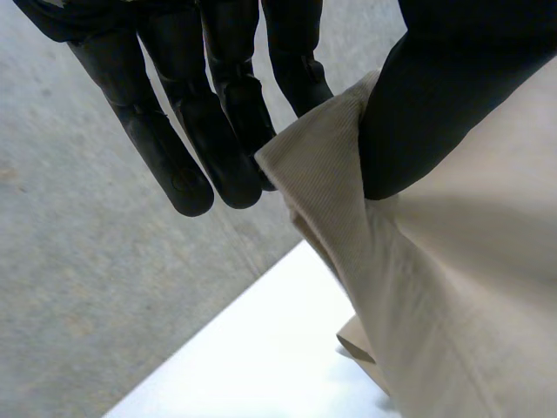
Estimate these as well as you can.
* **pixel (326, 23) z distance from camera:** 32.7 inches
* **range delta pixel (84, 84) minus pixel (324, 378):** 4.2 inches
* **measured depth of pixel (27, 171):** 20.7 inches
